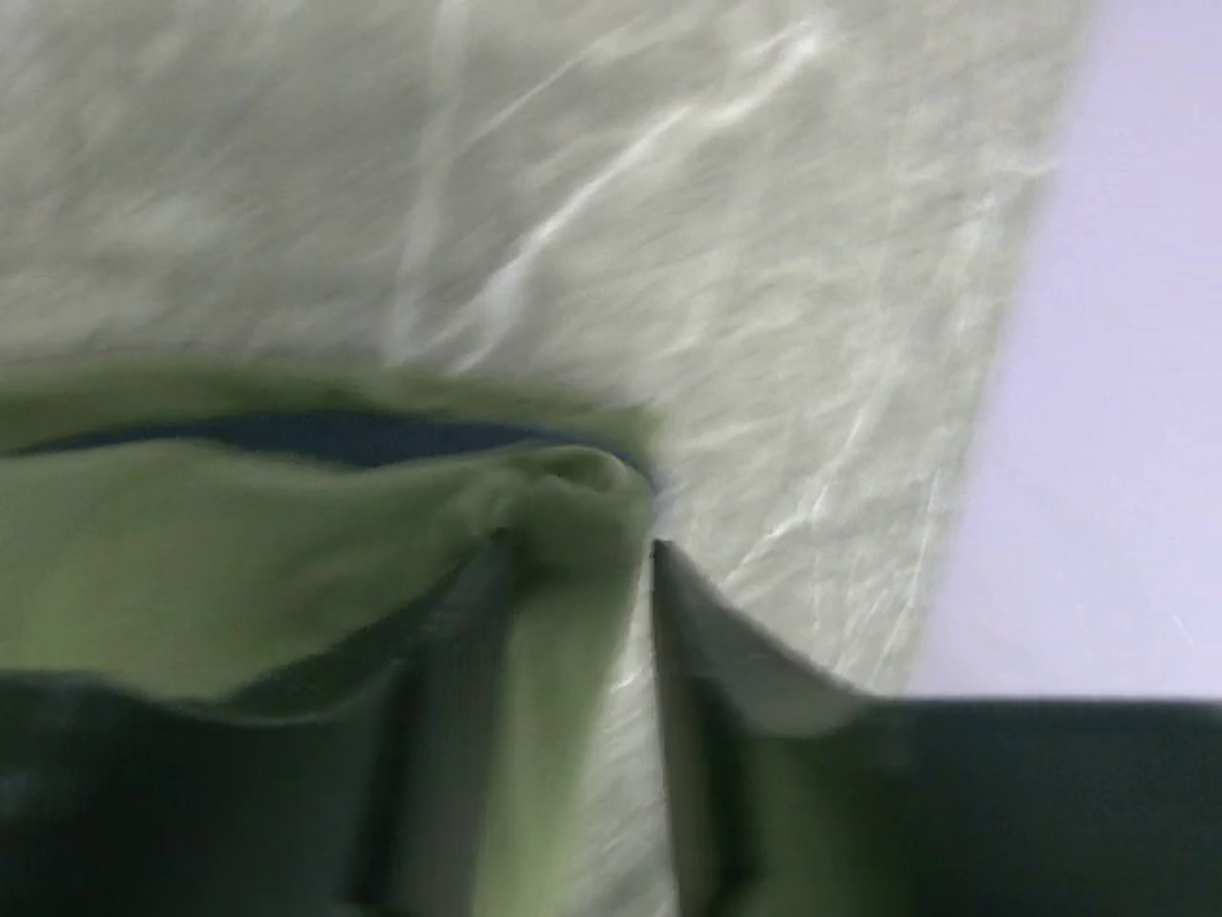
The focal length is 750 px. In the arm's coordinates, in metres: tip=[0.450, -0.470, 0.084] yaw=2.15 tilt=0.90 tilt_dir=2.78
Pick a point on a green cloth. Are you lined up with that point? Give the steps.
Green cloth: pixel (172, 568)
Going straight down, the gripper lands at: (486, 503)
Offset right in the image ≈ -0.060 m
Offset up in the image ≈ -0.002 m
Image right, in the arm's axes = (cos(yaw), sin(yaw)) = (cos(2.15), sin(2.15)) = (-0.547, 0.837)
Image up, in the arm's axes = (-sin(yaw), cos(yaw)) = (-0.837, -0.547)
Move = offset right × image right + offset up × image up = -0.060 × (-0.547, 0.837) + (-0.002) × (-0.837, -0.547) = (0.034, -0.049) m
New position = tip + move = (0.450, -0.470) + (0.034, -0.049) = (0.484, -0.519) m
Length of the move = √(0.034² + (-0.049)²) = 0.060 m
Lined up (within 0.02 m)? 0.060 ≥ 0.02, so no
